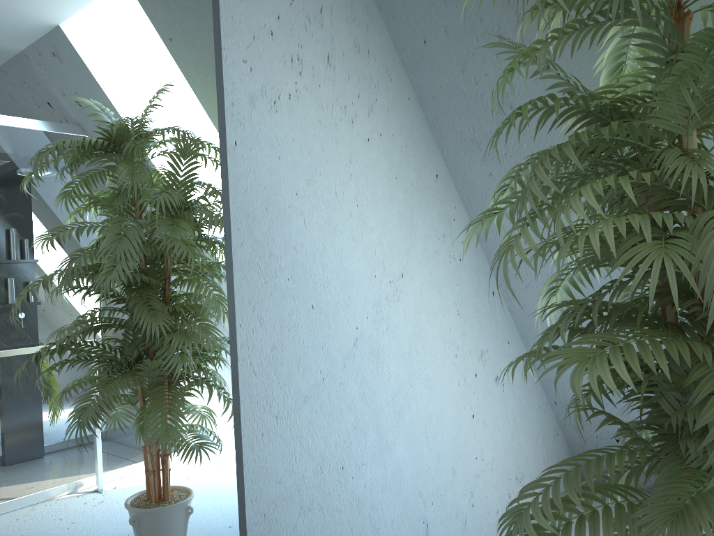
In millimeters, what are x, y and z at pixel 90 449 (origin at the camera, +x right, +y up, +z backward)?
(-585, -399, -1360)

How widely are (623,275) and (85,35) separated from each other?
4.04ft

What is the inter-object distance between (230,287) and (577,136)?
0.94 m

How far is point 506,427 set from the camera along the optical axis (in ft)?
8.96

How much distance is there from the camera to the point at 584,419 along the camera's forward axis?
3.01 metres

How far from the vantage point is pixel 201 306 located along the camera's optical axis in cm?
159

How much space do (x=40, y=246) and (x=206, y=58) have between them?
0.66 meters

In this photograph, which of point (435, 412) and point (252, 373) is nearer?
point (252, 373)

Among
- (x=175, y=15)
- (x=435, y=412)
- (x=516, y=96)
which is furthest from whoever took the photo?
(x=435, y=412)

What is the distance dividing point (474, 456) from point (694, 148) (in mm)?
1709

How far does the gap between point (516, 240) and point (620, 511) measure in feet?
1.66

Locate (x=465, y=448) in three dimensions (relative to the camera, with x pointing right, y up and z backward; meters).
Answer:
(0.43, -0.72, -2.47)

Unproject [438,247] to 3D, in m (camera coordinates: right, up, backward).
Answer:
(0.32, 0.08, -2.39)

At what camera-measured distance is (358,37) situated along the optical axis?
2.08m

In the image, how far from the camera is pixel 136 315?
1.45m

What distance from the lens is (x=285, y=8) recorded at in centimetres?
183

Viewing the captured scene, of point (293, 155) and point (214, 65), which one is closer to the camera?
point (214, 65)

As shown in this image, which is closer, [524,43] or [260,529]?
[260,529]

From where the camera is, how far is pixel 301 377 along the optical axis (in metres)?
1.82

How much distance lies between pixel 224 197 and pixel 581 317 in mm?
952

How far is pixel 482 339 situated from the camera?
2609mm

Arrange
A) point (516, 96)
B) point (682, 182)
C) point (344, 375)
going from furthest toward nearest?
1. point (516, 96)
2. point (344, 375)
3. point (682, 182)

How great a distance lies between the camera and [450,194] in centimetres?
247
